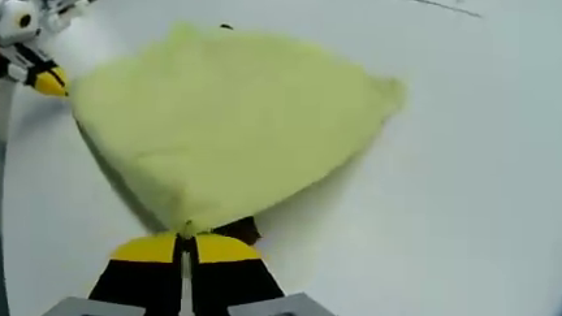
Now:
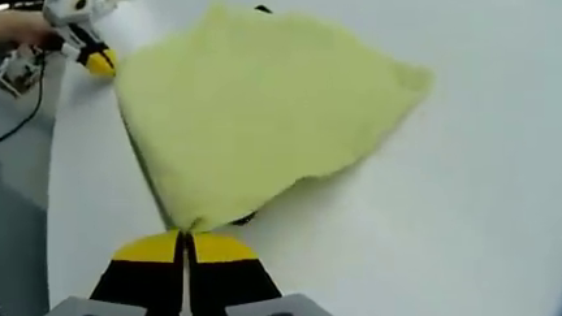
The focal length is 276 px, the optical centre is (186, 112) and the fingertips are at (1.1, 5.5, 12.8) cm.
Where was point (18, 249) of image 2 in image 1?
out of view
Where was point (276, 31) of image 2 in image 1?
[245, 47]
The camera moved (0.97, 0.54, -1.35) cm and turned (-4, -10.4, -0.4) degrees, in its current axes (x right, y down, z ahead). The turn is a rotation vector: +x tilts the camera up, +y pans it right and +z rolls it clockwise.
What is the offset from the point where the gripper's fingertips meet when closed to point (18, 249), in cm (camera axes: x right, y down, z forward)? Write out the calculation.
In image 1: out of view, so can't triangulate
Estimated depth: about 21.7 cm
Right of the camera: about -17.0 cm
Down from the camera: about 13.9 cm
From the fingertips = (right, down, depth) - fingertips = (-17.0, 13.9, 21.7) - (1.1, 5.5, 12.8) = (-18.1, 8.4, 8.9) cm
Between the fingers? no
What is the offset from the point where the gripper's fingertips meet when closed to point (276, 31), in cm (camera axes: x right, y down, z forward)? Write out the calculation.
In image 1: (245, 47)
Lens distortion: too large to triangulate
Estimated depth: about 27.0 cm
Right of the camera: about 9.4 cm
Down from the camera: about -8.5 cm
From the fingertips = (right, down, depth) - fingertips = (9.4, -8.5, 27.0) - (1.1, 5.5, 12.8) = (8.3, -14.0, 14.2) cm
Between the fingers? no
